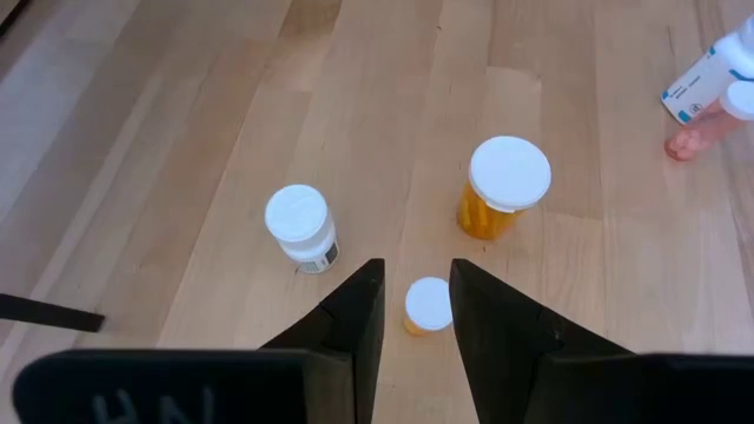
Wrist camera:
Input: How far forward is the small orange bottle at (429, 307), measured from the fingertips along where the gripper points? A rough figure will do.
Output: Approximately 3 inches
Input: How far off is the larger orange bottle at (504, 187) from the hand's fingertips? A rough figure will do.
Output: Approximately 5 inches
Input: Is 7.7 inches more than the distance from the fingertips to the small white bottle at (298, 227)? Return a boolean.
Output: True
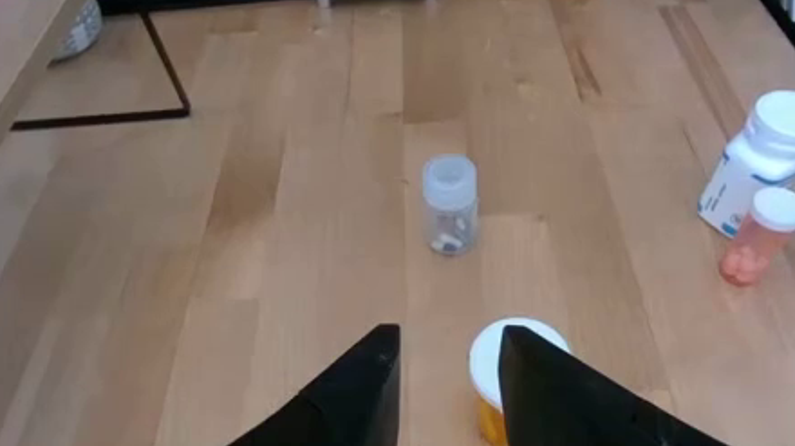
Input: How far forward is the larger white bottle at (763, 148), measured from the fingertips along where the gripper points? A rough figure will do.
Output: Approximately 9 inches
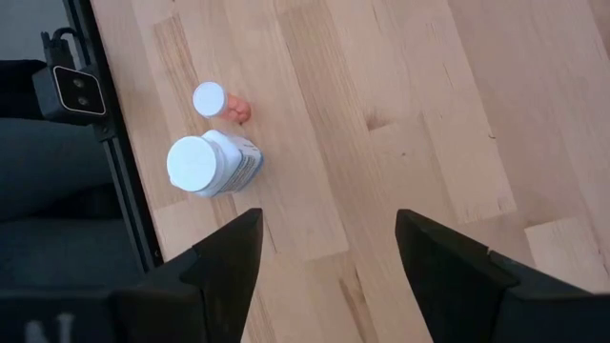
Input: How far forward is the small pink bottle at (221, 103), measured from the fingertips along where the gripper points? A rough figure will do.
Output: Approximately 6 inches
